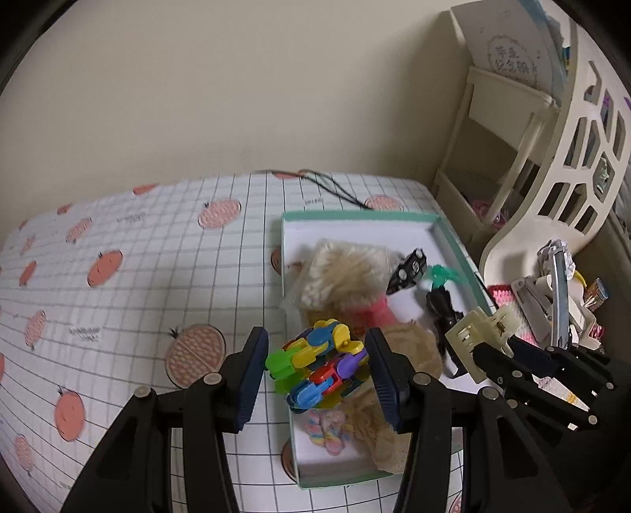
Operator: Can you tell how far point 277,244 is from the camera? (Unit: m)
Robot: 0.305 meters
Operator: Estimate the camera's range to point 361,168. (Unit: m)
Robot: 0.495 meters
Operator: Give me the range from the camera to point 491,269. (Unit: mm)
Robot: 304 millimeters
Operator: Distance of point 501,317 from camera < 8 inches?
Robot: Yes
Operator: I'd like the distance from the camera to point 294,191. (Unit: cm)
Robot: 38.1 centimeters
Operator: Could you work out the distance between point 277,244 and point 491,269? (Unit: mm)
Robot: 324 millimeters
